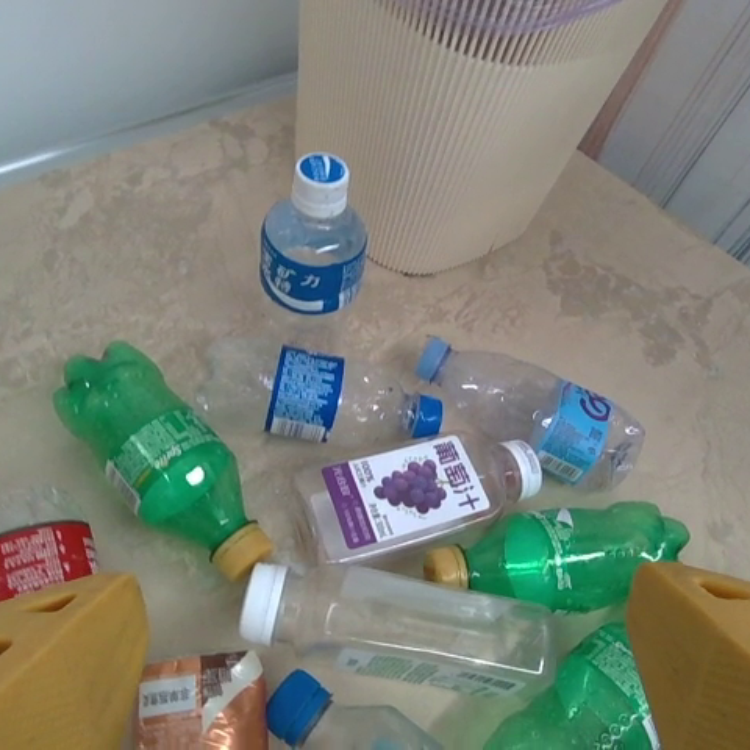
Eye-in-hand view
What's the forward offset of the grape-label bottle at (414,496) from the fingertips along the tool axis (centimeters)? 22.4 centimeters in the pointing direction.
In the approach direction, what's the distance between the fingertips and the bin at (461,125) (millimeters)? 347 millimeters along the approach axis.
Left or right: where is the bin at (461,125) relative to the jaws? I'd say right.
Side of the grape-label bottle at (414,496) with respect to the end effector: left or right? Should be right.
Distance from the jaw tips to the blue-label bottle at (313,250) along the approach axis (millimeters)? Looks like 276 millimeters.
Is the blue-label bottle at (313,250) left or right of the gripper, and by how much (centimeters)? 3.9 centimeters to the left or so.
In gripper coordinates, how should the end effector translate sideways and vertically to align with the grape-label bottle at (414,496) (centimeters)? Move 2.0 centimeters to the right and 15.4 centimeters down.
